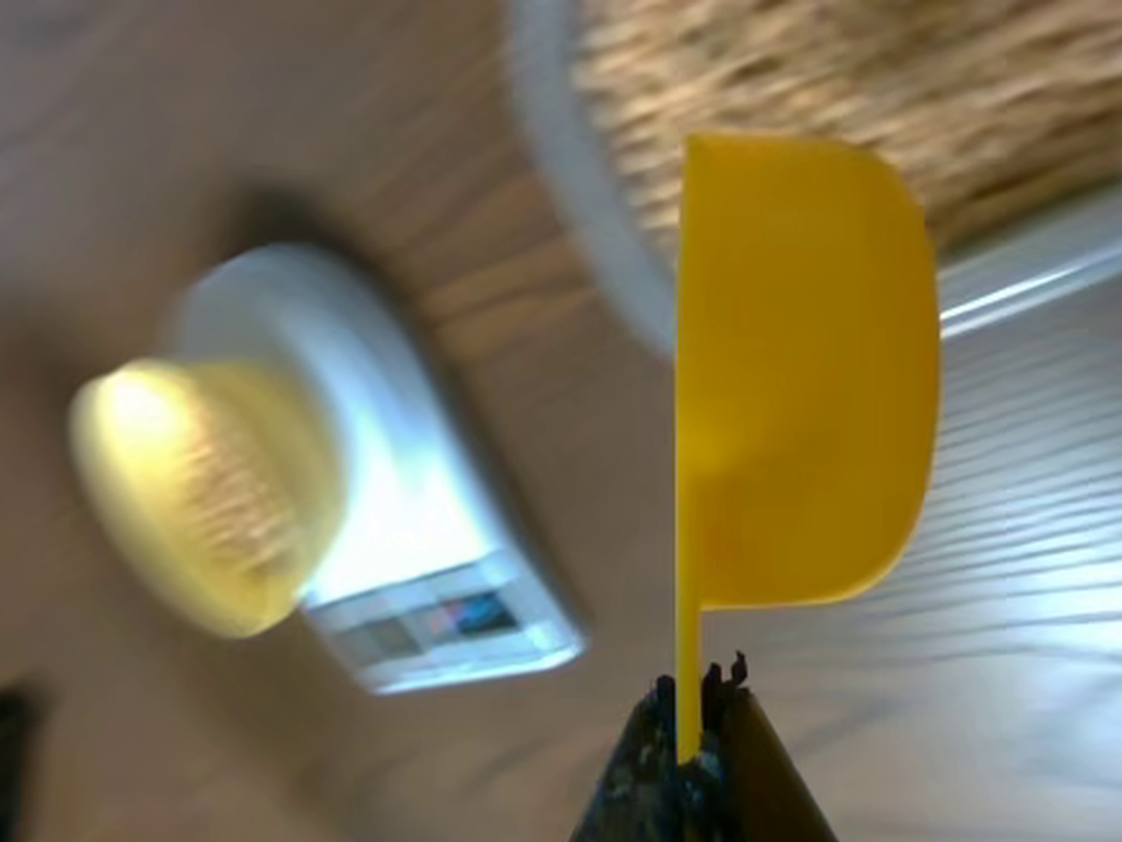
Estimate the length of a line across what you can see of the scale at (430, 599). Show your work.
True size ≈ 22.0 cm
Opposite edges: (231, 260), (472, 678)
Size in pixels = √((472 - 231)² + (678 - 260)²) = 482 px
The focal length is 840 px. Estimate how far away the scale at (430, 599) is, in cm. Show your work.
Distance from the camera = focal length × true size / size in pixels = 840 × 22.0 / 482 = 38.3 cm
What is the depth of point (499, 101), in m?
0.290
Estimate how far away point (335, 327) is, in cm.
32.8
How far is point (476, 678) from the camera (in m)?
0.442
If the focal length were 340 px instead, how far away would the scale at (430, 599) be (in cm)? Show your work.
Distance from the camera = focal length × true size / size in pixels = 340 × 22.0 / 482 = 15.5 cm
